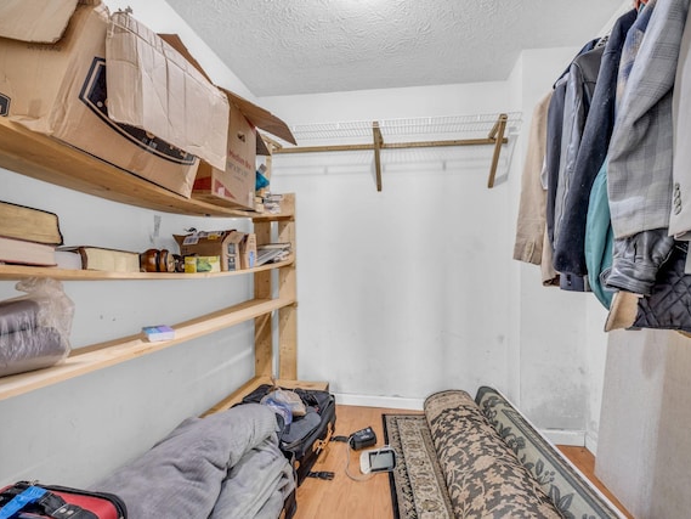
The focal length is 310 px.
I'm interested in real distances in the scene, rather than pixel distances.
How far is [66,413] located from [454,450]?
1.56m

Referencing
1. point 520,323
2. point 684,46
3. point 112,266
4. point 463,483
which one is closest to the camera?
point 684,46

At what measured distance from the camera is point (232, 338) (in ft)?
6.62

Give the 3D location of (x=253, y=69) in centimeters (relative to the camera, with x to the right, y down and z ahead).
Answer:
(-58, -120, 202)

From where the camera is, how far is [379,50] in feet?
5.87

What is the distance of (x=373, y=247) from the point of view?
7.34 feet

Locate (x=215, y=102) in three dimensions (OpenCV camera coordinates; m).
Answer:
(-0.42, -0.52, 1.05)

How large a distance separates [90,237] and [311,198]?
1.38 metres

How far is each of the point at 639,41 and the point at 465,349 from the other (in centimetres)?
185

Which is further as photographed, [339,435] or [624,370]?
[339,435]

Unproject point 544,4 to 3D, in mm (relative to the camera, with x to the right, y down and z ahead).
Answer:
(951, -1213, 1462)

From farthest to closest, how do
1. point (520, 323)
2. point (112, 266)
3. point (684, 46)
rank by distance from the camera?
point (520, 323), point (112, 266), point (684, 46)

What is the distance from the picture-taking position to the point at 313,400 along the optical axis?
1.83m

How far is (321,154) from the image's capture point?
7.49ft

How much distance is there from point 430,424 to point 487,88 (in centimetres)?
220

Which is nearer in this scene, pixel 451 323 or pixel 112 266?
pixel 112 266

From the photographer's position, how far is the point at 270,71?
2030 mm

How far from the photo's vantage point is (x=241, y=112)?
1356 millimetres

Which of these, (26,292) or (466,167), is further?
(466,167)

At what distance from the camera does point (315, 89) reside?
7.34ft

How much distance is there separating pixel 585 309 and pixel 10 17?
2.52 m

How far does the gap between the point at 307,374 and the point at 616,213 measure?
2.14m

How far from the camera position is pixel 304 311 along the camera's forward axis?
236 centimetres
